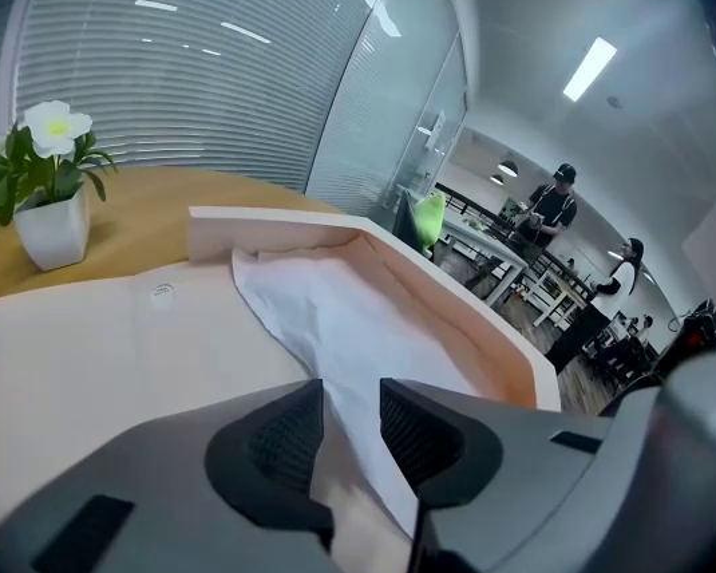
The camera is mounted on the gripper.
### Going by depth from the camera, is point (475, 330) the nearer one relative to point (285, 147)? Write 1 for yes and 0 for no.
1

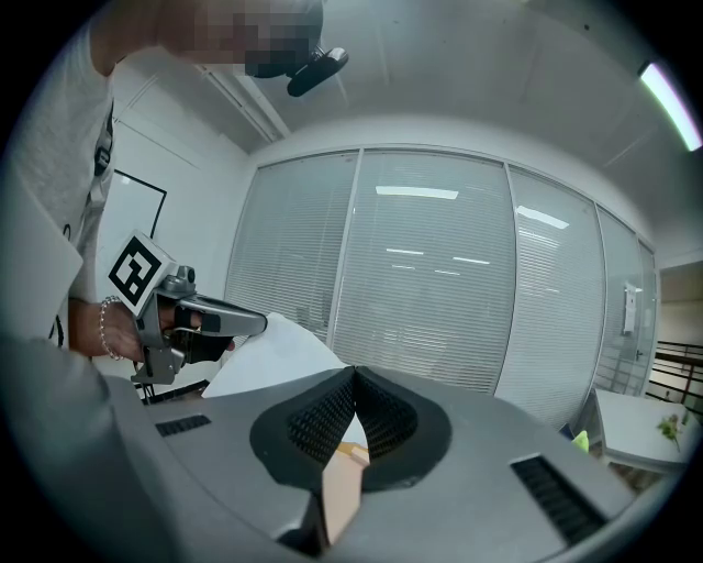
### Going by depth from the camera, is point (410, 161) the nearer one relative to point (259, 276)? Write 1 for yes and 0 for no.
1

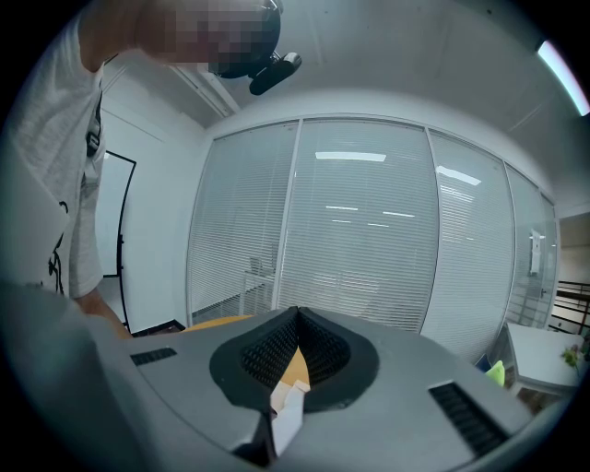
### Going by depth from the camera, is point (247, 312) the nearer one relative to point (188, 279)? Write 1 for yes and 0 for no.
1

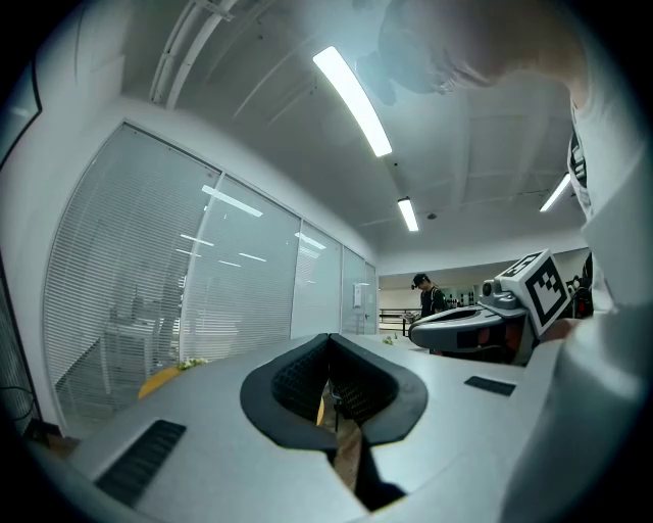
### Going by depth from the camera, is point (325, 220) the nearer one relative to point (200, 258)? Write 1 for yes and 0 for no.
0

